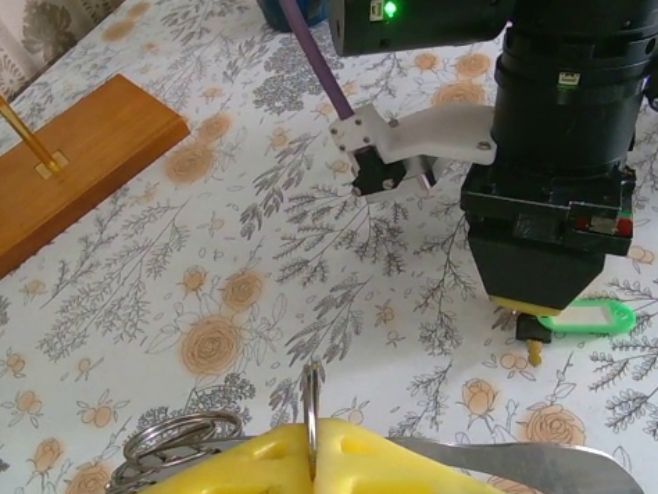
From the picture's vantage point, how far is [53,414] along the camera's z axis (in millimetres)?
331

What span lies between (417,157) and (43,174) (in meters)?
0.341

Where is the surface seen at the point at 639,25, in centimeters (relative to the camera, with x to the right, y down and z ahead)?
(10.7, -7.6, 19.0)

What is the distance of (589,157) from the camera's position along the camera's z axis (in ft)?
0.715

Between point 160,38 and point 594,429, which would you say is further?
point 160,38

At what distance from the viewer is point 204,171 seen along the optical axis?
432 mm

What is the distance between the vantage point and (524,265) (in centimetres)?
25.2

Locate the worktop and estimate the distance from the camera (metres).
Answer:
(274,237), 0.377 metres

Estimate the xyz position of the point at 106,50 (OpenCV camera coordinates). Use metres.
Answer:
(-0.245, -0.216, 0.583)

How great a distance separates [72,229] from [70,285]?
0.056m

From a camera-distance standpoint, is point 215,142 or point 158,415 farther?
point 215,142

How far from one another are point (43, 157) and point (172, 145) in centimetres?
10.7

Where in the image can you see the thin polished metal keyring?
(313,397)

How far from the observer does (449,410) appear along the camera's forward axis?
11.22 inches

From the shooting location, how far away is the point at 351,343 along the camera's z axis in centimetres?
31.8

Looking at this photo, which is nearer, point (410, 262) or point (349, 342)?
point (349, 342)

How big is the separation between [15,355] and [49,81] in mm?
341

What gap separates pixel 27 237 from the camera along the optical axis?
408mm

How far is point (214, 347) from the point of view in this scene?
0.336 metres
